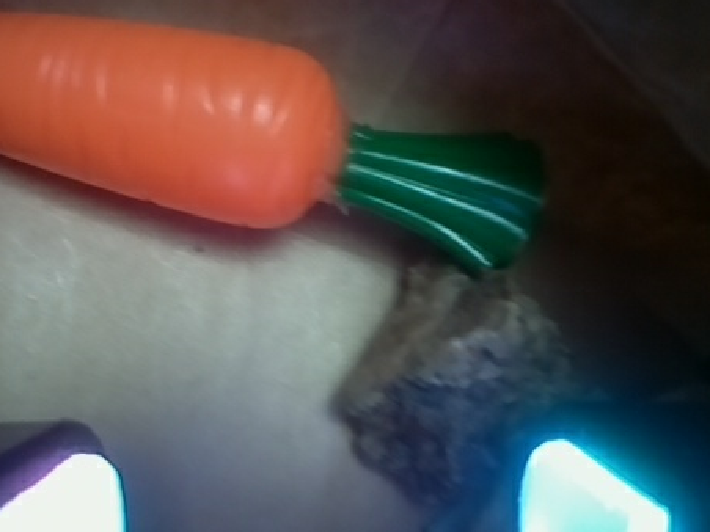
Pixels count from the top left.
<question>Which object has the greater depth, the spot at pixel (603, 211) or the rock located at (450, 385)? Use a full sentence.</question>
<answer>Comparing the rock located at (450, 385) and the spot at pixel (603, 211), the more distant object is the spot at pixel (603, 211).</answer>
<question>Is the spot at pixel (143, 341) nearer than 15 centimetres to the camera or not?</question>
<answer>yes</answer>
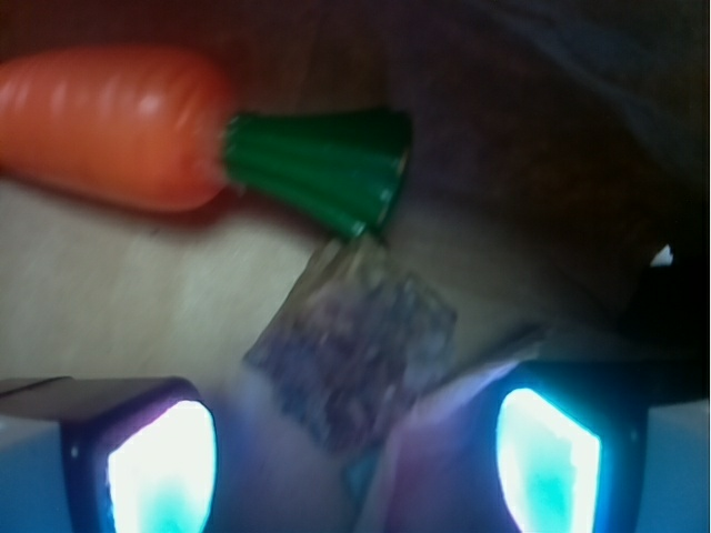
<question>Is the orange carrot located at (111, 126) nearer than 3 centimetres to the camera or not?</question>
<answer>no</answer>
